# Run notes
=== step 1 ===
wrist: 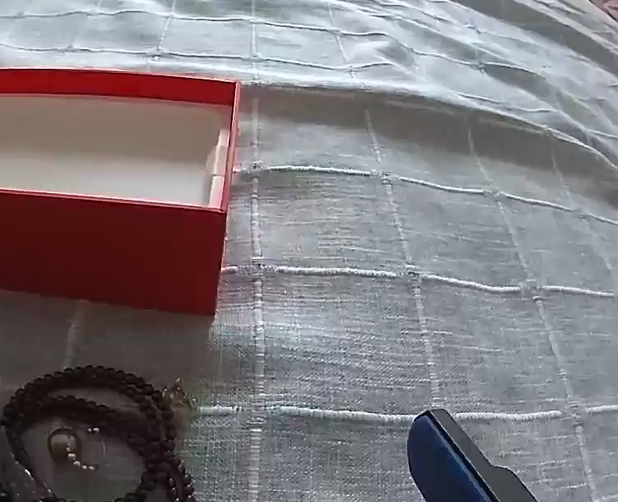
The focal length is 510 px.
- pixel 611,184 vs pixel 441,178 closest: pixel 441,178
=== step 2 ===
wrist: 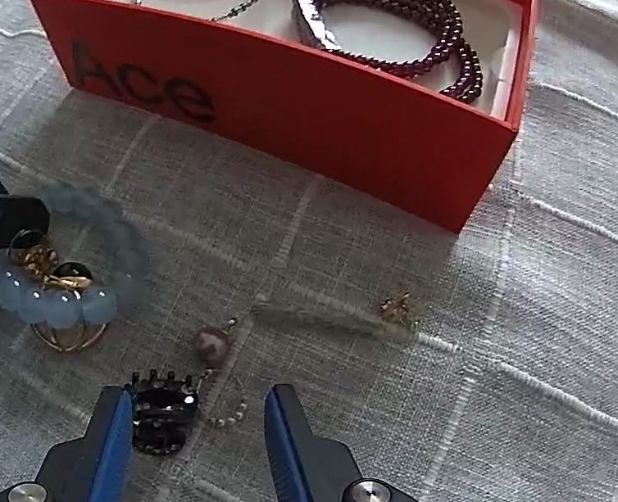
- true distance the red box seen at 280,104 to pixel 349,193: 4.0 centimetres
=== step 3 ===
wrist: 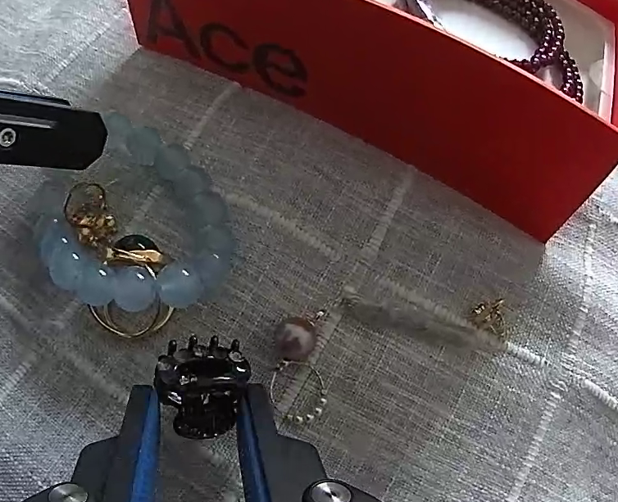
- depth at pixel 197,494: 12.0 centimetres
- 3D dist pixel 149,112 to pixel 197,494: 13.0 centimetres
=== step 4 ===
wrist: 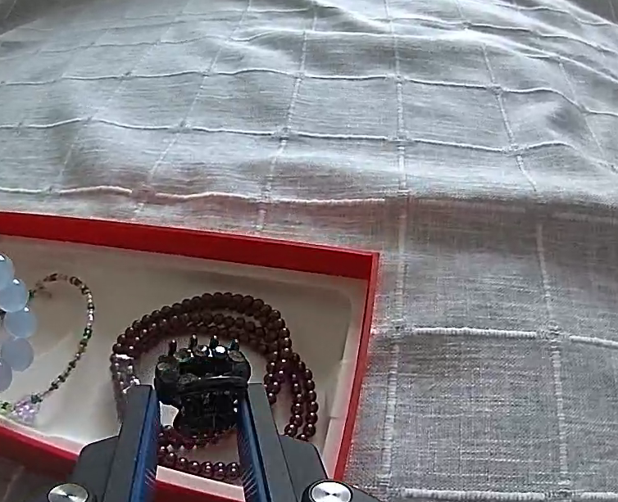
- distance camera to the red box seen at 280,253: 17.9 centimetres
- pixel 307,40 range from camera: 38.1 centimetres
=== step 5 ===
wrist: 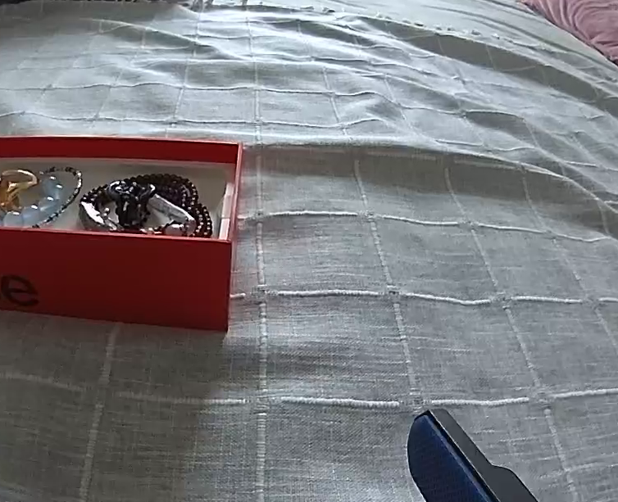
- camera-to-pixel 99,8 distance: 70.4 centimetres
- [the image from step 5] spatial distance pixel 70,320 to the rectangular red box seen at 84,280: 2.8 centimetres
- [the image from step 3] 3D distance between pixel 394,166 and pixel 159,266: 8.3 centimetres
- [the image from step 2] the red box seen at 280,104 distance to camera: 16.0 centimetres
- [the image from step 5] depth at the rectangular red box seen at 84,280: 22.1 centimetres
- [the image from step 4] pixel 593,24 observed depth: 45.2 centimetres
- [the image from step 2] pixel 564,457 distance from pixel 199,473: 11.7 centimetres
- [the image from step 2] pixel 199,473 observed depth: 13.7 centimetres
